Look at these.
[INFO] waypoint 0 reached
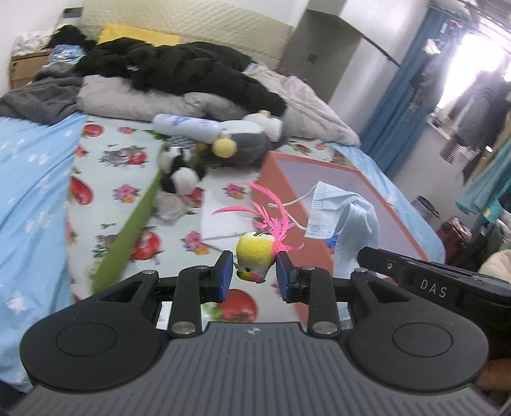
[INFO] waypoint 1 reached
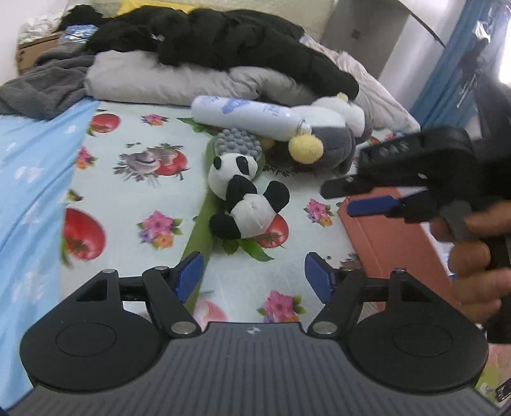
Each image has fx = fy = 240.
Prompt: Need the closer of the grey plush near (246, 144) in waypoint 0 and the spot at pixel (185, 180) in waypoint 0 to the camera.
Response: spot at pixel (185, 180) in waypoint 0

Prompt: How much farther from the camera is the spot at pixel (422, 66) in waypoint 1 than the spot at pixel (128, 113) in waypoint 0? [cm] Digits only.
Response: 97.5

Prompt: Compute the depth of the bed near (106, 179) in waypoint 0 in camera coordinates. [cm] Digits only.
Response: 43.4

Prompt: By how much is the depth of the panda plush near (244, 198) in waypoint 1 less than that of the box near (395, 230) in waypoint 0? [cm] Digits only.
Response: 24.3

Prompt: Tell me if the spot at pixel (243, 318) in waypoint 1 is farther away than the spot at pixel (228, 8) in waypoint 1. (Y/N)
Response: N.

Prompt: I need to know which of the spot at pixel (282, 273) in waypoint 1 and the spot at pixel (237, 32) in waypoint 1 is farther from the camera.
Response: spot at pixel (237, 32) in waypoint 1

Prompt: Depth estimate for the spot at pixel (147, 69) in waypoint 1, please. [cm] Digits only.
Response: 47.9

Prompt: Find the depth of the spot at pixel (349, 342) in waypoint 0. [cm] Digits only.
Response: 5.2

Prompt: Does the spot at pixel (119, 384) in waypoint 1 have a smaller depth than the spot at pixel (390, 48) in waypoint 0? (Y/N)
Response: Y.

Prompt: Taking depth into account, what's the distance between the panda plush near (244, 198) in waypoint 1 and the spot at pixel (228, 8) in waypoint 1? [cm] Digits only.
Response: 171.2

